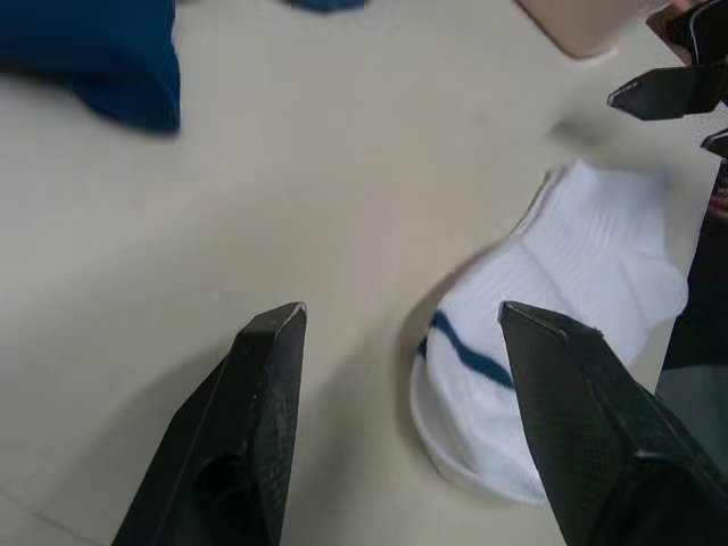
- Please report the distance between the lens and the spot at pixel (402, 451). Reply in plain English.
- Its depth is about 5.3in.
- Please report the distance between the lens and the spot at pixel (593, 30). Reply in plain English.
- Its depth is about 14.7in.
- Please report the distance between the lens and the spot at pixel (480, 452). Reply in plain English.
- Its depth is about 5.6in.
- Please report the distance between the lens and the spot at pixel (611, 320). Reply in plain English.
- Its depth is about 8.6in.
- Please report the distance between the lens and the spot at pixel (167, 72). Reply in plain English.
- Its depth is about 5.7in.
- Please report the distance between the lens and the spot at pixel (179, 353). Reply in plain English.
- Its depth is about 4.6in.
